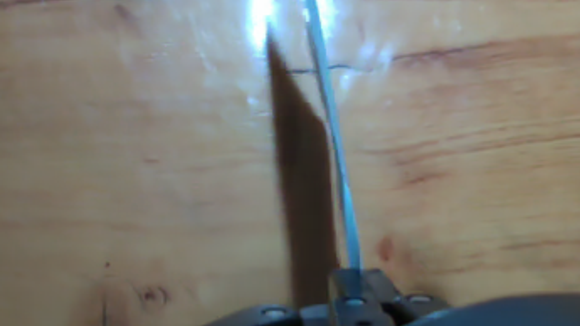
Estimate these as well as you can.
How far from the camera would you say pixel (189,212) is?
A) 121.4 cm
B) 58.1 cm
B
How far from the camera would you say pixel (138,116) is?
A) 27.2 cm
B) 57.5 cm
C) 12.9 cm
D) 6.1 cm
B
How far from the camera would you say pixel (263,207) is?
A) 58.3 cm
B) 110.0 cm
A
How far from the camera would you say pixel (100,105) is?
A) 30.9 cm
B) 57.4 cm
B
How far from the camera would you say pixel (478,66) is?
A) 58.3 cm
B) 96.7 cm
A
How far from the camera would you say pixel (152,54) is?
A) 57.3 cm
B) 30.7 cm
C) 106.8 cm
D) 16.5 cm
A
